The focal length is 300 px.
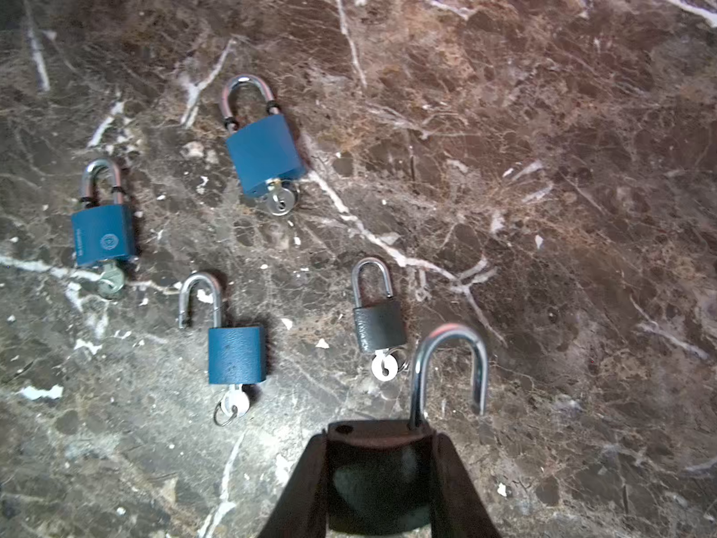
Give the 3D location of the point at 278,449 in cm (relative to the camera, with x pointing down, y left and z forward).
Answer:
(11.5, 5.4, 20.5)

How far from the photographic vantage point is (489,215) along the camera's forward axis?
20.7cm

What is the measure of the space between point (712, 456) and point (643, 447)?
4.4 cm

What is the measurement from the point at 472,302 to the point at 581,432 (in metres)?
0.106

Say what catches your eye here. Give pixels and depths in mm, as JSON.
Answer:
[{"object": "dark padlock", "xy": [377, 470], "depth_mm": 82}, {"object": "open blue padlock", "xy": [235, 354], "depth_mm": 199}]

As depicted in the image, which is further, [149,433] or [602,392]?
[149,433]

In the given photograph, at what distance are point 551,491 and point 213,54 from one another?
1.225 ft

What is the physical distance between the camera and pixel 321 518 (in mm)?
78

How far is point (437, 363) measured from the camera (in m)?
0.201

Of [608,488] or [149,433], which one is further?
[149,433]

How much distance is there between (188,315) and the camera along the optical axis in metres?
0.219

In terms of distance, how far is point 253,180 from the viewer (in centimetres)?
20.8

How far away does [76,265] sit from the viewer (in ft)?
0.756

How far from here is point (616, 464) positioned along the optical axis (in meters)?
0.184

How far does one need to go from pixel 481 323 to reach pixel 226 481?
201 mm

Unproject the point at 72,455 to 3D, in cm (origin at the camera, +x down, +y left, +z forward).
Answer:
(12.2, 19.9, 21.8)

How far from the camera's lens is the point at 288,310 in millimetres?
214
